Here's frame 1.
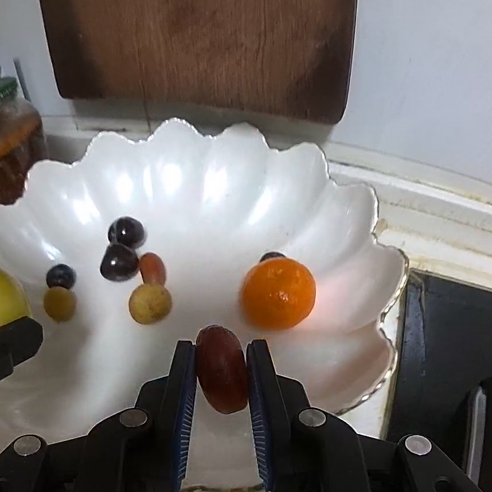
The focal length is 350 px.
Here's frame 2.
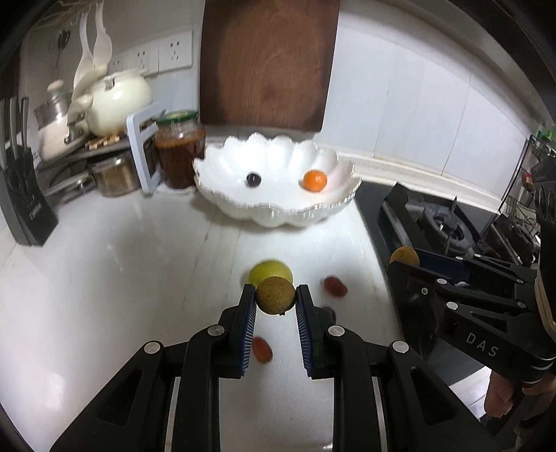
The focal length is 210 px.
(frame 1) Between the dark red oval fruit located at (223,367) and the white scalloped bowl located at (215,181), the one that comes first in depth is the dark red oval fruit.
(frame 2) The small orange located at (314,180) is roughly 4.6cm across.
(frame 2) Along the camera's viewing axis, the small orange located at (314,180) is 37.7cm out.
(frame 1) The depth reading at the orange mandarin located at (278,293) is 20.0cm.
